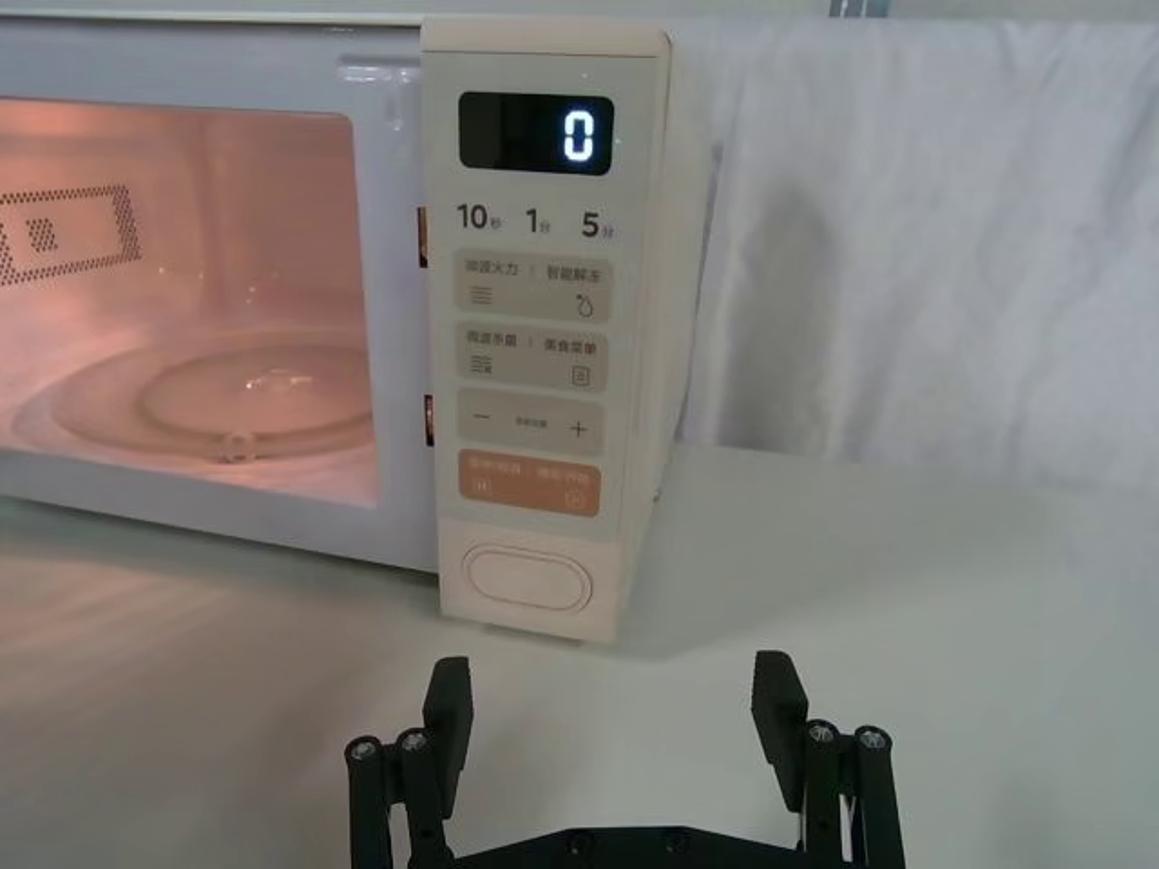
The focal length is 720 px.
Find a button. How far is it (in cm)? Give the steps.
Location: (545, 580)
Edge pixels: (464, 568), (591, 588)
Size in pixels = sqrt((591 - 464)^2 + (588 - 568)^2) = 129 px
True size ≈ 5.6 cm
Depth = focal length * true size / size in pixels = 720 * 5.6 / 129 = 31.3 cm
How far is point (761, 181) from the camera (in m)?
0.546
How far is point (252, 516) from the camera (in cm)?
36.4
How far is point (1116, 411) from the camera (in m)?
0.554
